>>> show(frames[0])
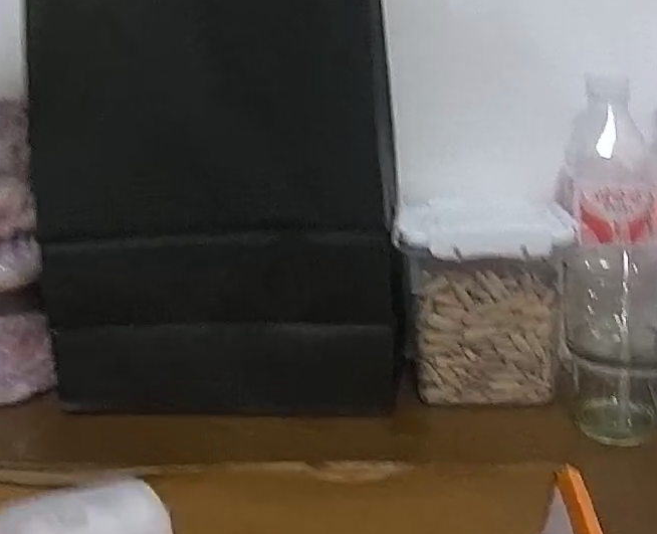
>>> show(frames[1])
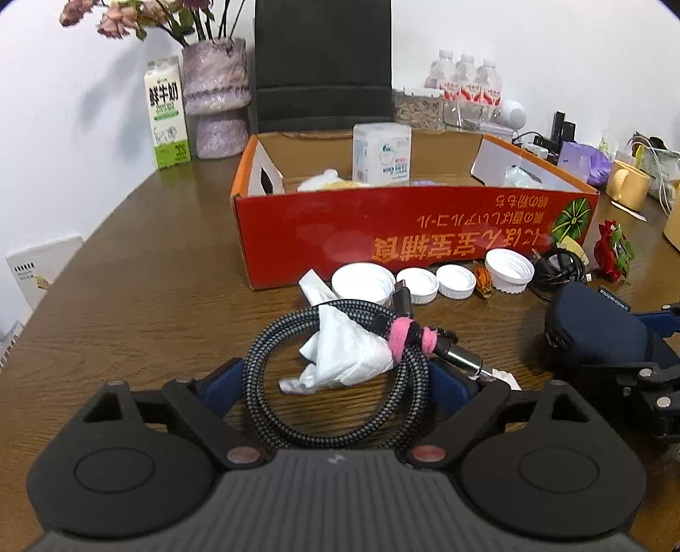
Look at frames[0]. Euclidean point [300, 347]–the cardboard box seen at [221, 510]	20.5 cm
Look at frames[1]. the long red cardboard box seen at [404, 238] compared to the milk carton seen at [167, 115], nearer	The long red cardboard box
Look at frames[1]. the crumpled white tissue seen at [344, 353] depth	14.1 cm
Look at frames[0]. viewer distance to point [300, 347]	50.7 cm
